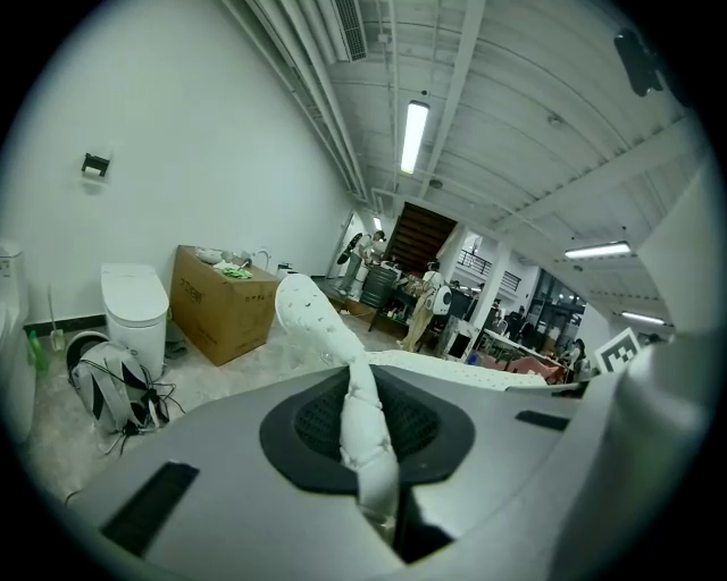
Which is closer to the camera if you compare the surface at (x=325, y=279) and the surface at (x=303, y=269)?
the surface at (x=303, y=269)
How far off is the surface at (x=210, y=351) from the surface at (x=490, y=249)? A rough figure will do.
5.7 metres
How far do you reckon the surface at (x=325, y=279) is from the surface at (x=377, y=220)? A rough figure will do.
2.2 metres
